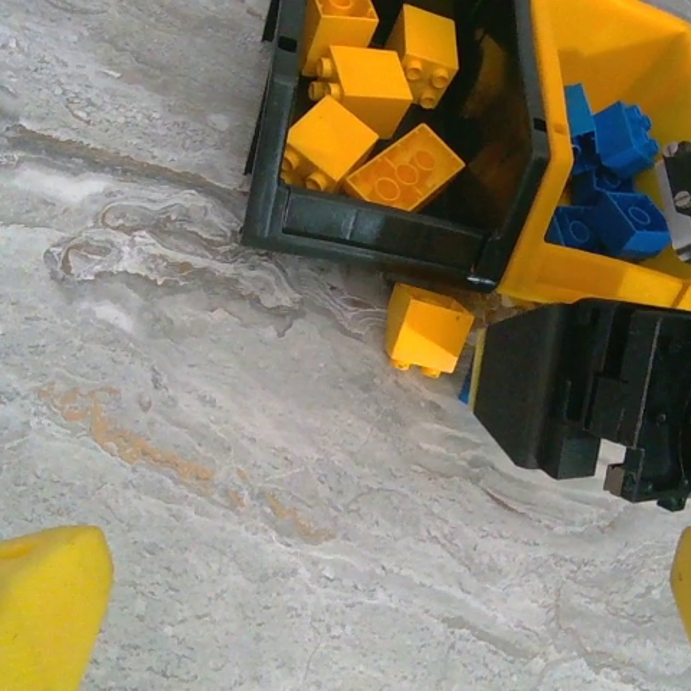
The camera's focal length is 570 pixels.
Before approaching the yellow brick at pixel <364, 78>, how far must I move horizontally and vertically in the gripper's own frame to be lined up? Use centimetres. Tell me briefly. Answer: Go 1.3 centimeters left and 7.1 centimeters up.
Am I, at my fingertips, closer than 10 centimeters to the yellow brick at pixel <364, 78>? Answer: no
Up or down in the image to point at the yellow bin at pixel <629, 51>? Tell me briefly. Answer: Up, in its own frame.
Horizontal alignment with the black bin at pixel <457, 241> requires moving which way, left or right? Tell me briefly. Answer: Right, that's it.
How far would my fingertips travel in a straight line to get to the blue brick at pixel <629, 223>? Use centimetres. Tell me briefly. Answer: approx 25.4 centimeters
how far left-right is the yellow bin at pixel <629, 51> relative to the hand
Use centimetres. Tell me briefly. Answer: Close to 14.5 centimeters right.
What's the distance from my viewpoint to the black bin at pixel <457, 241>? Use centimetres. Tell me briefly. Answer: The black bin at pixel <457, 241> sits about 25.5 centimeters away.
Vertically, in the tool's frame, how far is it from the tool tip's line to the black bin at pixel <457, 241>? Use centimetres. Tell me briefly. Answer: It's 0.5 centimeters up.
